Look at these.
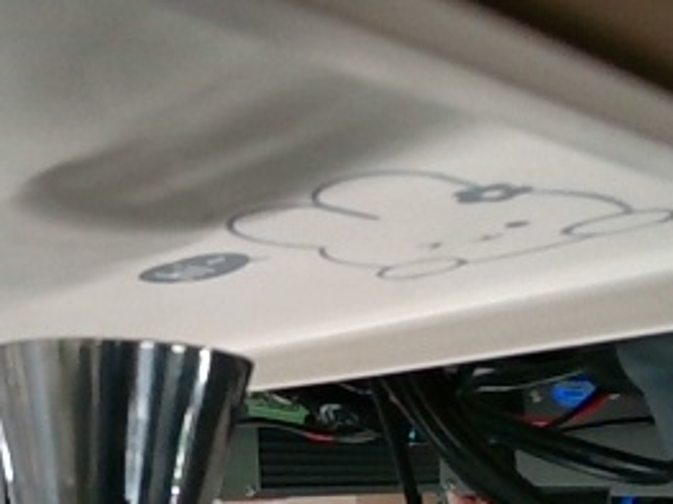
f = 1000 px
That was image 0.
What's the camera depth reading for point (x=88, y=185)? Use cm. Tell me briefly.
Roughly 13.4 centimeters from the viewpoint.
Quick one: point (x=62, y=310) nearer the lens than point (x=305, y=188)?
No
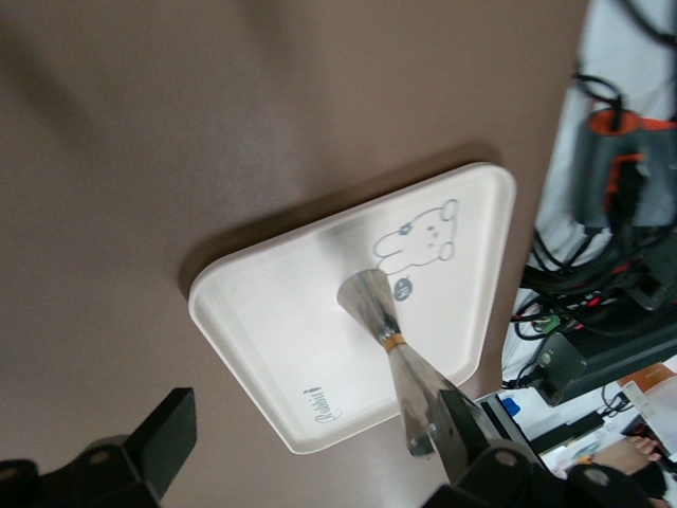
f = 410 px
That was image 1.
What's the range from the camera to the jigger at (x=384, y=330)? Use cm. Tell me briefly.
25.3 centimeters.
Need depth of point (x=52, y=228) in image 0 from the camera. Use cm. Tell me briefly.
Roughly 15.6 centimeters from the viewpoint.
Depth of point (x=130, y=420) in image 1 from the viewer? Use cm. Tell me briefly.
Roughly 30.6 centimeters from the viewpoint.
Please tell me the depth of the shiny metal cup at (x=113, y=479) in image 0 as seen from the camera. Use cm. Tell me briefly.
Looks like 12.8 centimeters.
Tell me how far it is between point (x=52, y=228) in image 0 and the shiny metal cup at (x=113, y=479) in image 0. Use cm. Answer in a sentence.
I'd say 4.7 centimeters.
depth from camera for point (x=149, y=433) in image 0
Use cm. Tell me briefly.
12.9 centimeters, roughly.
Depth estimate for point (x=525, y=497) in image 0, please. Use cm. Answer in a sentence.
That's 30.4 centimeters.
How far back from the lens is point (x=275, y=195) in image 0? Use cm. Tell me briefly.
14.5 centimeters.
